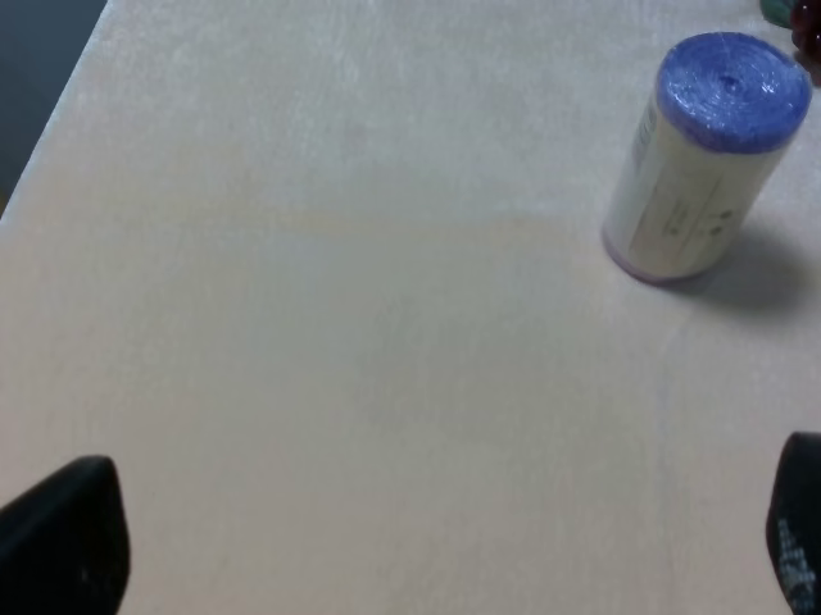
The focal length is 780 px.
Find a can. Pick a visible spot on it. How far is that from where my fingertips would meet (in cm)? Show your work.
Where the fingertips would meet: pixel (438, 501), depth ~ 12.4 cm
Can: pixel (707, 154), depth ~ 32.9 cm
Forward = object depth - fingertip depth = 32.9 - 12.4 = 20.5 cm
Right of the fingertips ~ 11.8 cm
Down from the fingertips ~ -9.6 cm
Total distance = sqrt(forward**2 + right**2 + down**2) = sqrt(20.5**2 + 11.8**2 + (-9.6)**2) = 25.5 cm
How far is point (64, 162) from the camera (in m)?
0.437
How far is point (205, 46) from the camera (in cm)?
49.4
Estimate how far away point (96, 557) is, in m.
0.094
